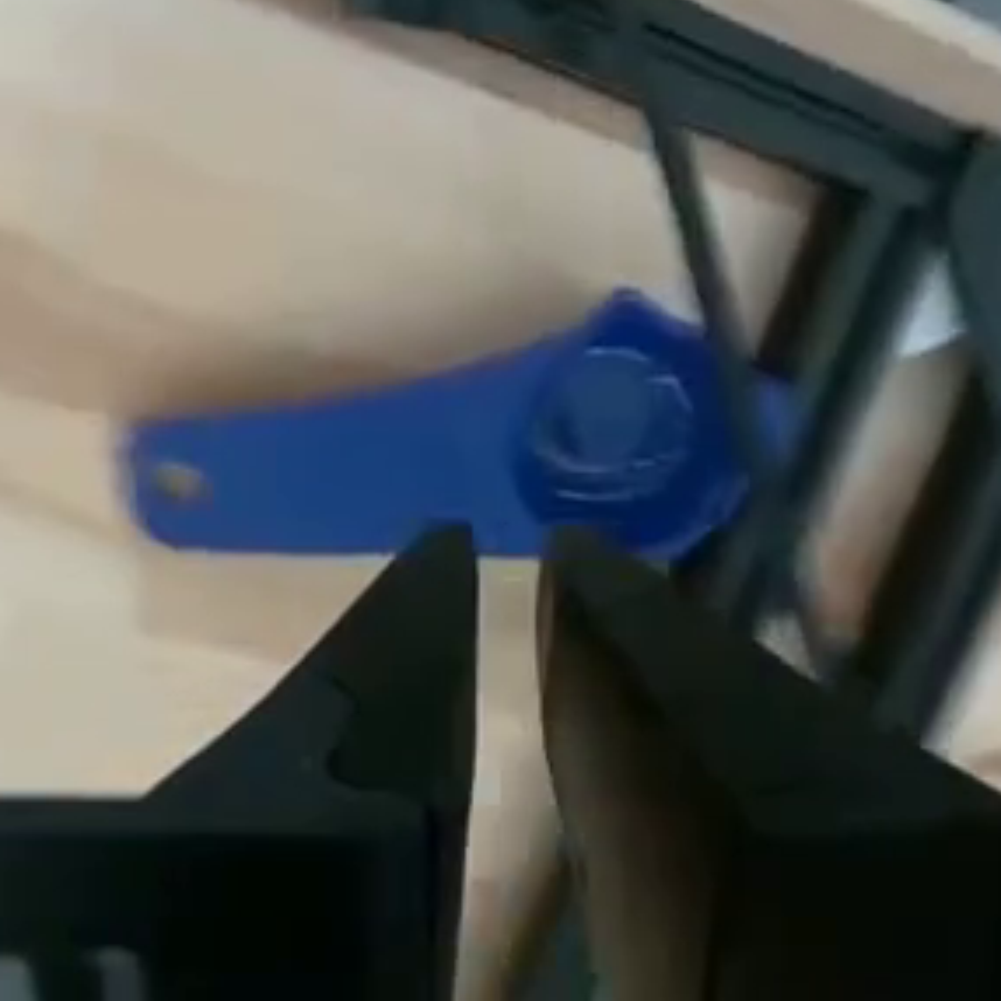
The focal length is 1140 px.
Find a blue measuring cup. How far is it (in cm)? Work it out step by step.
Location: (460, 456)
Opposite edges: (192, 549), (718, 404)
Size in the image = √((718 − 192)² + (549 − 404)²) = 546 px
Physical size ≈ 11.6 cm
Depth = focal length × physical size / size in the image = 1140 × 11.6 / 546 = 24.2 cm
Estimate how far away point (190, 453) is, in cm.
23.4
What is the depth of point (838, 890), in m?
0.051
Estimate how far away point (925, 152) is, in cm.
23.8
